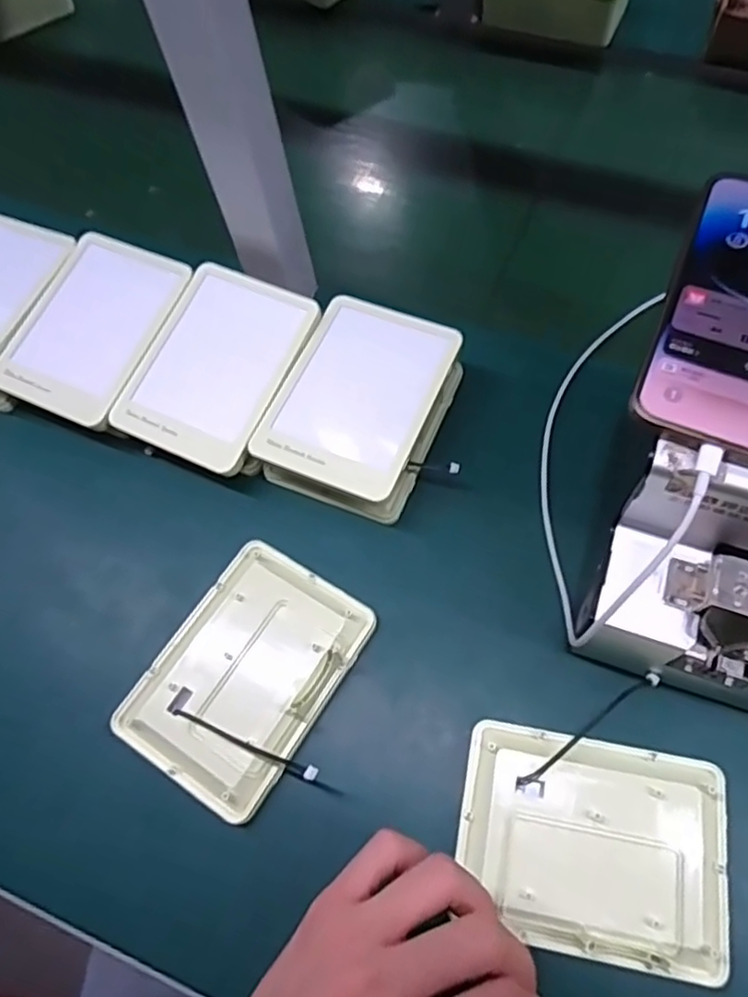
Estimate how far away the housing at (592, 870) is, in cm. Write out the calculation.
Opposite edges: (458, 825), (728, 879)
Real size ≈ 14.3 cm
Apparent size = √((728 − 458)² + (879 − 825)²) = 275 px
Focal length ≈ 650 px
Distance from the camera = focal length × real size ÷ apparent size = 650 × 14.3 ÷ 275 = 33.8 cm
